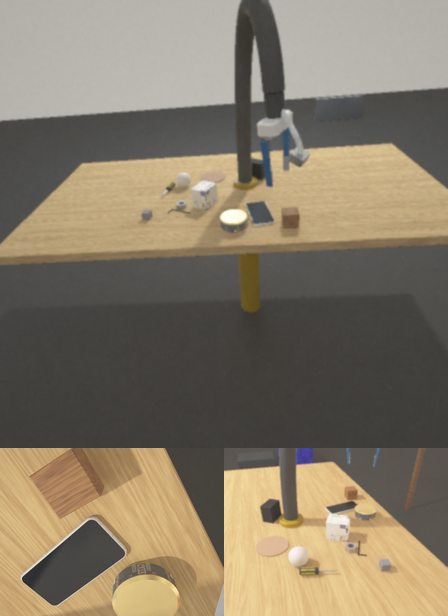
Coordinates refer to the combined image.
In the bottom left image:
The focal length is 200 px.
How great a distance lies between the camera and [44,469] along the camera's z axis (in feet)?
0.57

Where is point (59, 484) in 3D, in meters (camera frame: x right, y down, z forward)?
(-0.047, -0.043, 0.179)

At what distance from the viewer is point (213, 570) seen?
26.3cm

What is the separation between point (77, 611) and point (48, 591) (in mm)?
57

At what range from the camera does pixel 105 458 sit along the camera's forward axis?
0.21 metres

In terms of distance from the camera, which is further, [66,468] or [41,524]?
[41,524]

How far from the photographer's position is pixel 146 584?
233mm

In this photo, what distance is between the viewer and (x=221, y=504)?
86.7 cm

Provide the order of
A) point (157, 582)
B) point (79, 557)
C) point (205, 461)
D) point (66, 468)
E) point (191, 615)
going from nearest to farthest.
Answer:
point (66, 468), point (157, 582), point (79, 557), point (191, 615), point (205, 461)

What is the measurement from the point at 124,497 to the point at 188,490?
0.71 metres

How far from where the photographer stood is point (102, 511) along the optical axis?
0.775 ft

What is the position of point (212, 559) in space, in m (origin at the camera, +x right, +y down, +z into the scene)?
(0.130, 0.035, 0.256)

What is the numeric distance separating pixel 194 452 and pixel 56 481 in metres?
0.77

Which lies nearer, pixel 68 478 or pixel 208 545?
pixel 68 478

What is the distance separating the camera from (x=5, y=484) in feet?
0.75

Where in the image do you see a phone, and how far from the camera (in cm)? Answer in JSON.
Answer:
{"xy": [74, 561], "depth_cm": 25.6}

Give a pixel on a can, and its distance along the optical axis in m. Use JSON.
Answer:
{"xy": [145, 591], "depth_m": 0.237}

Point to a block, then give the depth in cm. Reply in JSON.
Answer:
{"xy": [68, 482], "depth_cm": 17.8}

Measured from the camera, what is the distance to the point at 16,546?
26.0 centimetres

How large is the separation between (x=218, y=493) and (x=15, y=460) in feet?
2.79
